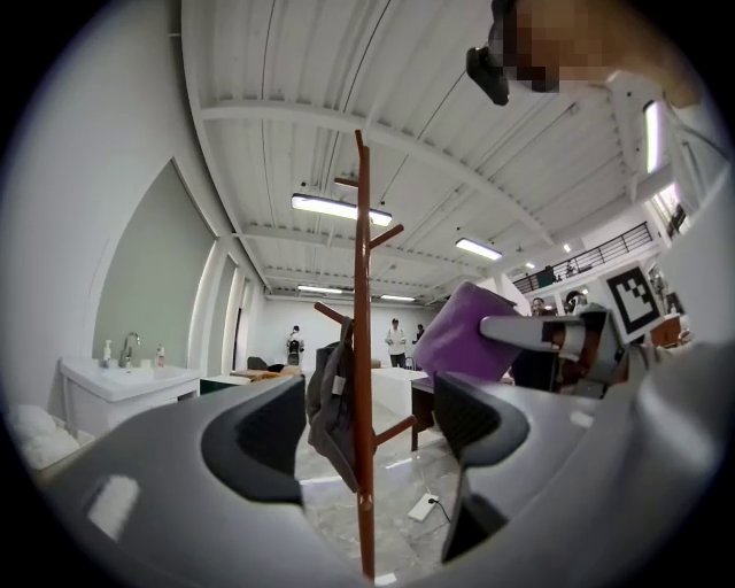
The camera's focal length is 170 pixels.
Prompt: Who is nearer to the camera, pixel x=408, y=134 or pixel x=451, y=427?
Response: pixel x=451, y=427

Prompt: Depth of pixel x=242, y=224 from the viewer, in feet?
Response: 7.2 ft

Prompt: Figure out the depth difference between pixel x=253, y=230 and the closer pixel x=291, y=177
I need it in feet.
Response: 2.2 ft

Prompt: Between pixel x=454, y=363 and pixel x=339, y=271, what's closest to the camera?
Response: pixel x=454, y=363

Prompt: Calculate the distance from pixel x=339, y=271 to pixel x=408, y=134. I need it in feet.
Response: 10.4 ft

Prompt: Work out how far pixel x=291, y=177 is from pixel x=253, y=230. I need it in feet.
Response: 3.9 ft

